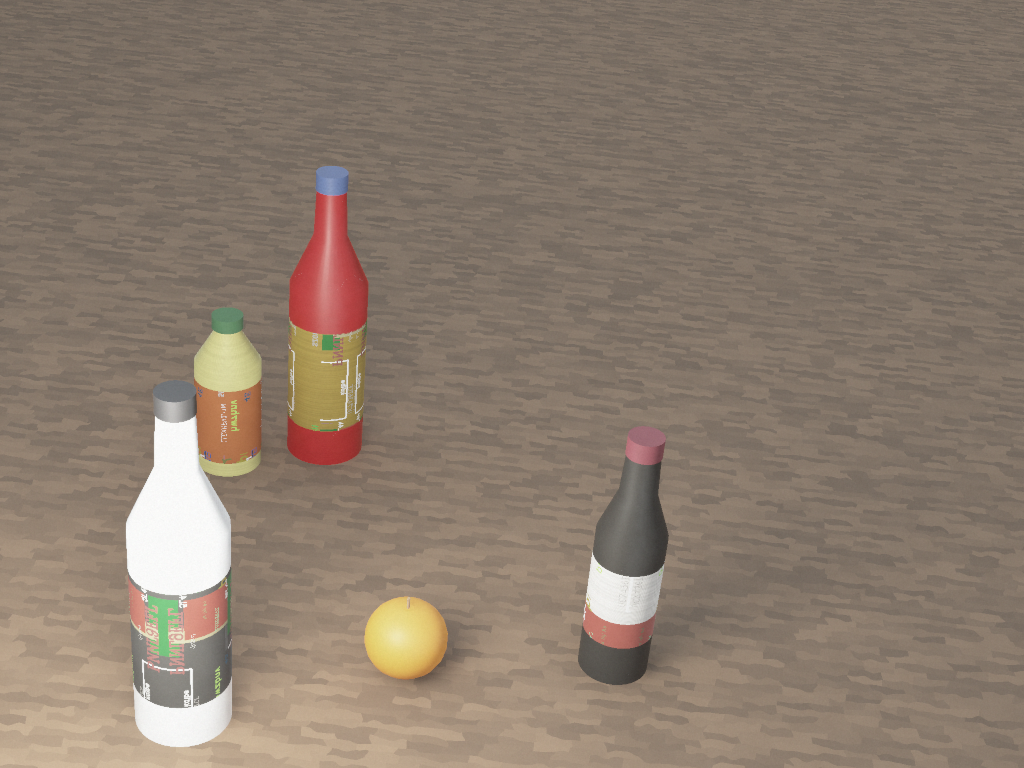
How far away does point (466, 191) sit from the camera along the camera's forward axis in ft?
7.152

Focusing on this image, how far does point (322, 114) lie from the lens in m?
2.382

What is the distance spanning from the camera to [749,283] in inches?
78.98

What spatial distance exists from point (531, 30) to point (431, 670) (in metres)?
1.762

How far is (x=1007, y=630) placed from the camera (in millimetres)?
1432

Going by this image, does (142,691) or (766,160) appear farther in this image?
(766,160)

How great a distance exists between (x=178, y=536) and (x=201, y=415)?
0.402 meters

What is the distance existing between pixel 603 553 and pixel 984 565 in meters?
0.461

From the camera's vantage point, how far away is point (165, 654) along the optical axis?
116.9 centimetres

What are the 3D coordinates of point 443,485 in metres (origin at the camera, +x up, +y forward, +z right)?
(-0.101, 1.555, -0.068)

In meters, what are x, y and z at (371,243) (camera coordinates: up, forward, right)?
(0.181, 2.012, -0.181)

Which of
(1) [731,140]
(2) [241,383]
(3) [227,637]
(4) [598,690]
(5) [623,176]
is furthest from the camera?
(1) [731,140]

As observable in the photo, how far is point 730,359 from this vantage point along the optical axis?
1.828m

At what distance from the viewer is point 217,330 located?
1.475 m

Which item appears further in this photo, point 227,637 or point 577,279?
point 577,279

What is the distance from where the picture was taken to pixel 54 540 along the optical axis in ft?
4.678

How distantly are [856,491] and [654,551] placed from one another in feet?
1.404

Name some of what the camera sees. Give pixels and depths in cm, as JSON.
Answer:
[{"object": "bottle", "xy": [228, 397], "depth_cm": 149.0}]
